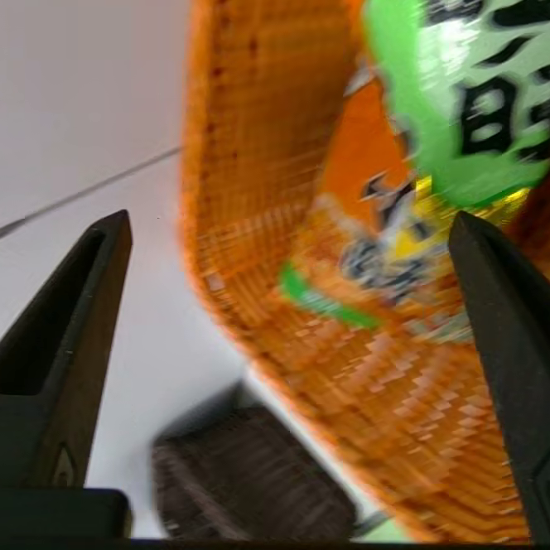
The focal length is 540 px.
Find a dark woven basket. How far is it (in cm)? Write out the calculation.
Location: (246, 489)
Endpoints: (153, 474), (326, 474)
Span in pixels = 326 − 153 = 173 px
Real span ≈ 14.8 cm
Depth = focal length × real span ÷ span in pixels = 540 × 14.8 ÷ 173 = 46.2 cm
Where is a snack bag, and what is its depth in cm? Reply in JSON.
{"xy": [489, 31], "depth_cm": 11.3}
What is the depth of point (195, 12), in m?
0.171
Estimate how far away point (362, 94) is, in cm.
17.7
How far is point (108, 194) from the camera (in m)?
0.208
